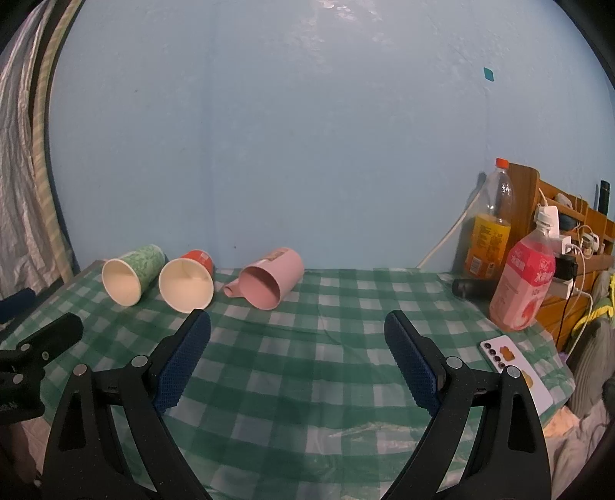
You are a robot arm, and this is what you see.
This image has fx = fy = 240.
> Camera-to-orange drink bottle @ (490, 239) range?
Approximately 0.346 metres
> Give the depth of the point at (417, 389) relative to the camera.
Approximately 0.069 metres
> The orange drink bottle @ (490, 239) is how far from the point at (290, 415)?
Approximately 0.448 metres
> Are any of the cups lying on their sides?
Yes, the cups on the left side of the table are lying on their sides.
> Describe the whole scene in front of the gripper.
A table with a checked cloth stands before a plain pale backdrop, with two paper cups and a pink cup-like container tipped over on the left. On the right are two drink bottles and a phone-like object, with wooden shelving and cables beyond them. Dark gripper fingers reach in from the bottom of the view.
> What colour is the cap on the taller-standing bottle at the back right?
The cap is orange.
